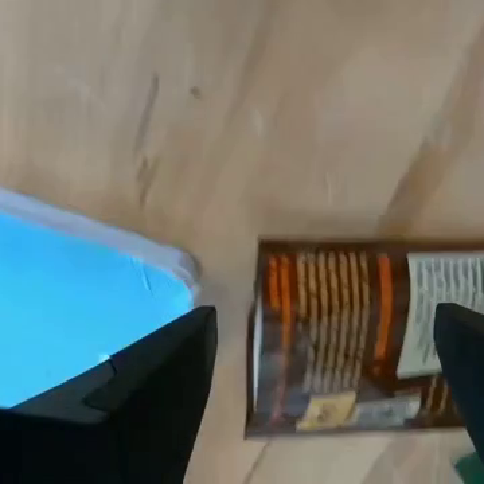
Input: With a tolerance of 2 inches, is the gripper pointed at the brown spice packet? Yes or no?
Output: Yes
Input: how far do the fingers have to go forward to get to the brown spice packet
Output: 0.8 inches
